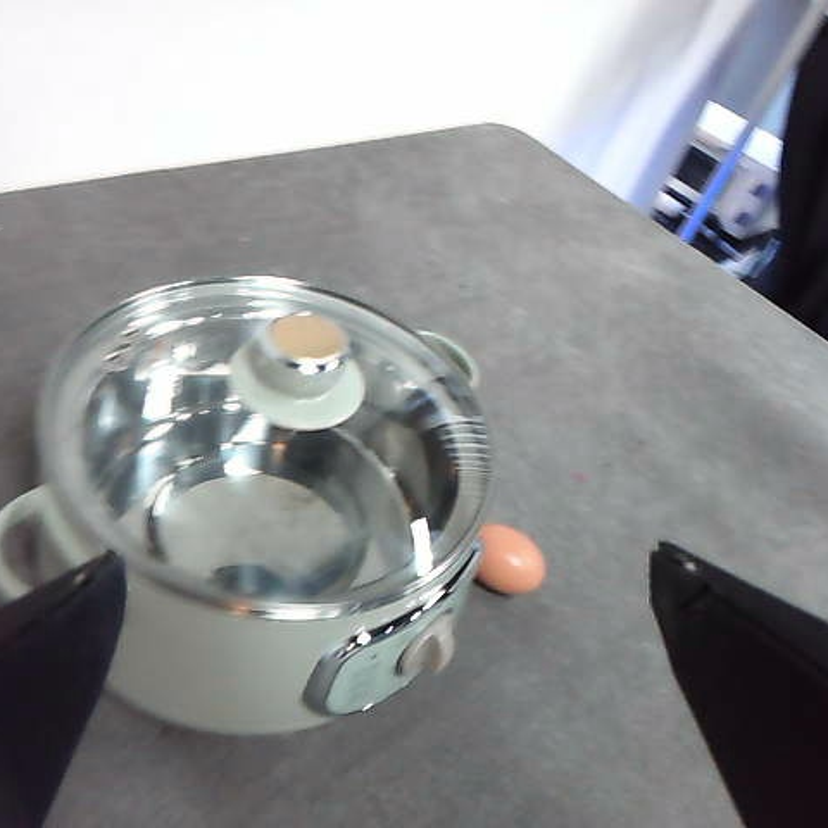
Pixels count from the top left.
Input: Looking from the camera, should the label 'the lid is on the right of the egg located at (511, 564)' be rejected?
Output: yes
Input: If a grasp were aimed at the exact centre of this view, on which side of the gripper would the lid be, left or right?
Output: left
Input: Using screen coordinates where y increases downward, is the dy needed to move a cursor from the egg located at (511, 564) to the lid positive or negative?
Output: negative
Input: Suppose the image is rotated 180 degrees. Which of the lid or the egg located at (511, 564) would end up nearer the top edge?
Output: the egg
